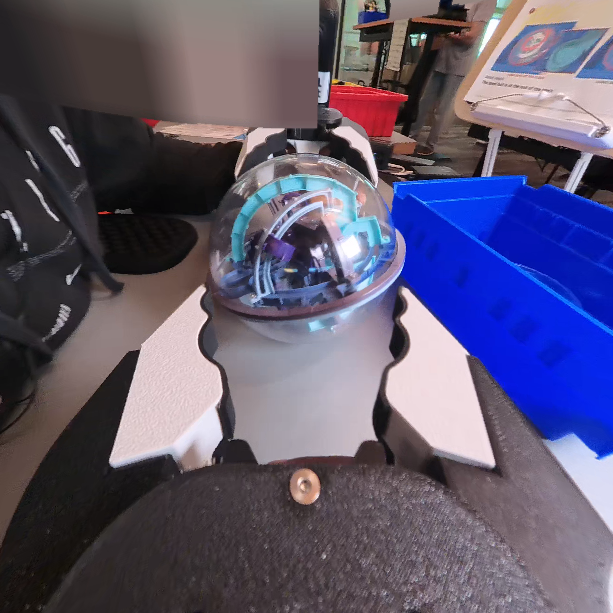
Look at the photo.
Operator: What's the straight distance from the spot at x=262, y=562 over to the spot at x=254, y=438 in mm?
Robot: 165 mm.
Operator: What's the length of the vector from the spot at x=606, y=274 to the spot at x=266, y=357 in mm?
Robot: 388 mm.
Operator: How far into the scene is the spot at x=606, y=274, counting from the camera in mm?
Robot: 290 mm.
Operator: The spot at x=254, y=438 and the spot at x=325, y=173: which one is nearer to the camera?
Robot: The spot at x=325, y=173.
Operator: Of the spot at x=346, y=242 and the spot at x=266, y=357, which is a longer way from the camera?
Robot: The spot at x=266, y=357.
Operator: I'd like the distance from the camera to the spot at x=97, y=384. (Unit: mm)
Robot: 216 mm.
